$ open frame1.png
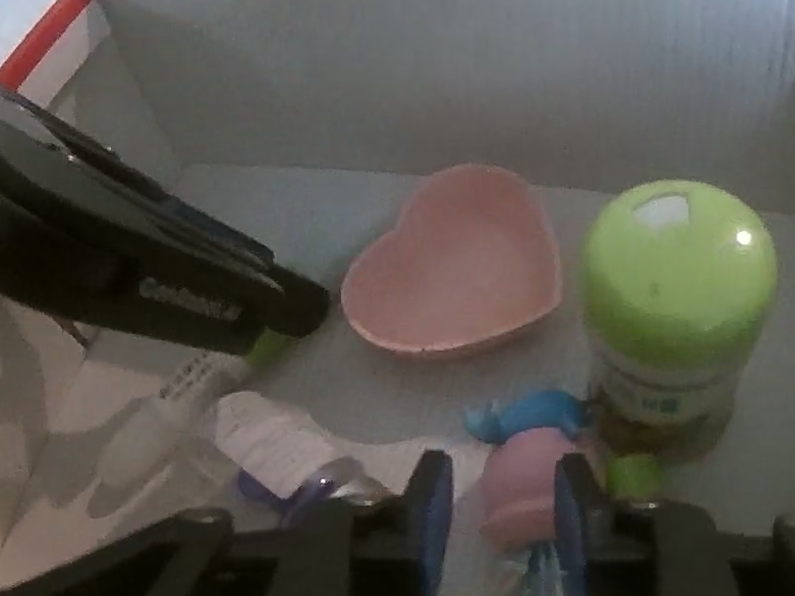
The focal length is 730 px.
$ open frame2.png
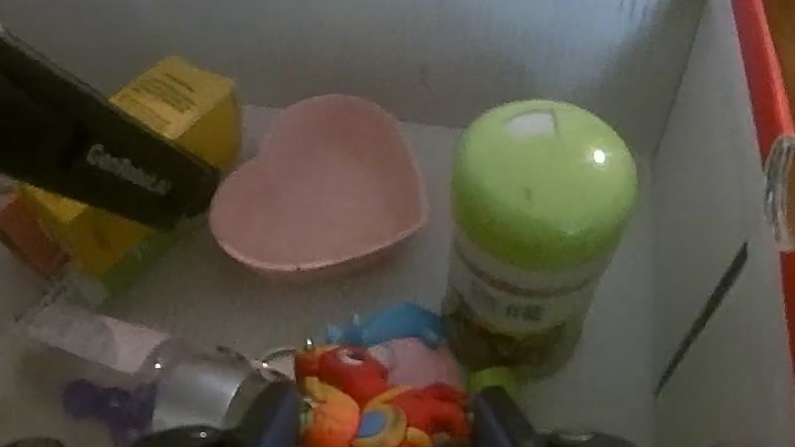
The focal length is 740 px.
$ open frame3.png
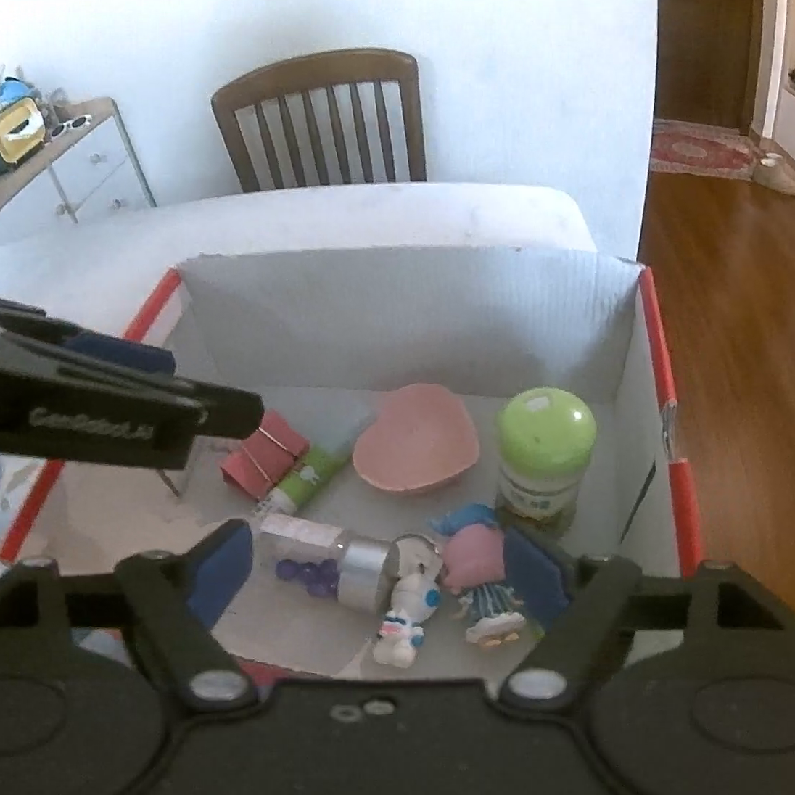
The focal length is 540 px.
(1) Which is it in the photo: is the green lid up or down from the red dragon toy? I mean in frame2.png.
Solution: up
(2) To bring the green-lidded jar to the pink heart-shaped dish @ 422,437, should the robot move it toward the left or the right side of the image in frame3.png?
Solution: left
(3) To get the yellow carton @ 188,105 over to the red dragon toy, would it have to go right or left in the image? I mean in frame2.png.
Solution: right
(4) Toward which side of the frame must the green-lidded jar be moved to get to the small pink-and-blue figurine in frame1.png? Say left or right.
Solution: left
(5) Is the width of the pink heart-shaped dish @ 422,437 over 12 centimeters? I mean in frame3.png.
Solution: no
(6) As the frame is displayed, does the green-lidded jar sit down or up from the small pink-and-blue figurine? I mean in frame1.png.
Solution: up
